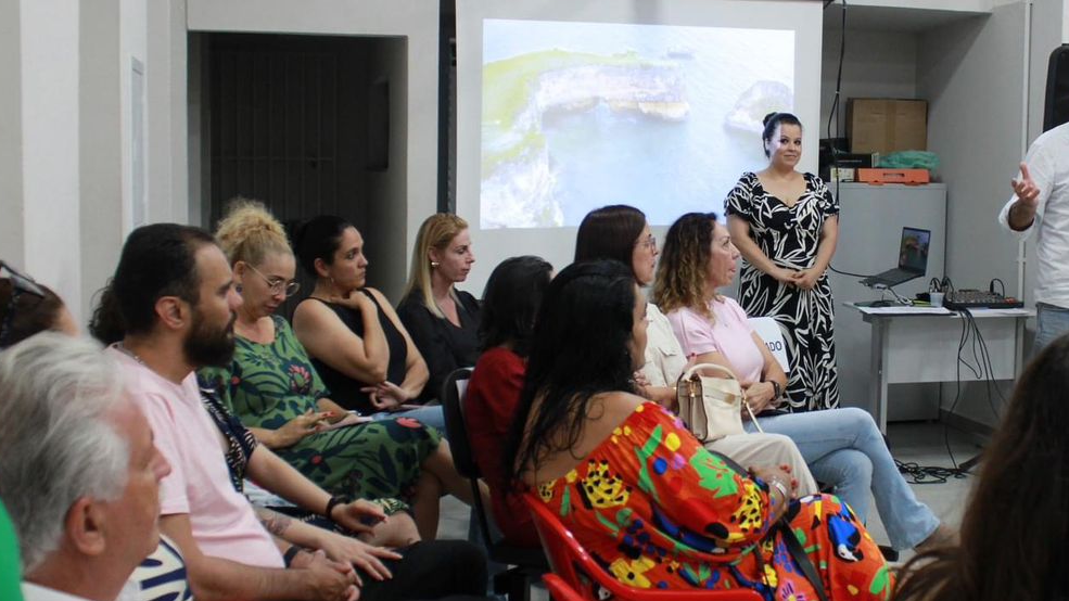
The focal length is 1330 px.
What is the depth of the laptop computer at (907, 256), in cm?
622.3
